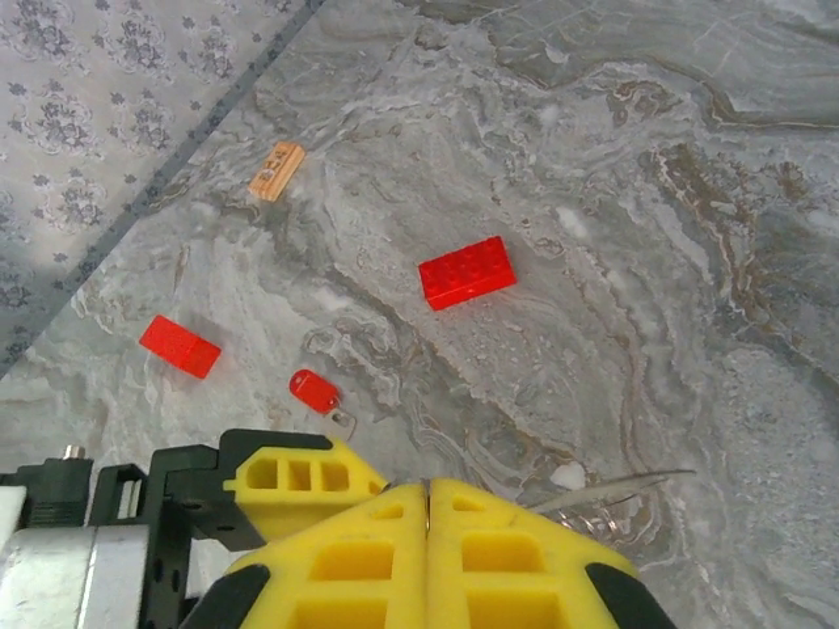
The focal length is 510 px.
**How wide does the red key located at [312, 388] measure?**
About 0.9 in, judging by the image.

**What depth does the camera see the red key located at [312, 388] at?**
Close to 15.0 in.

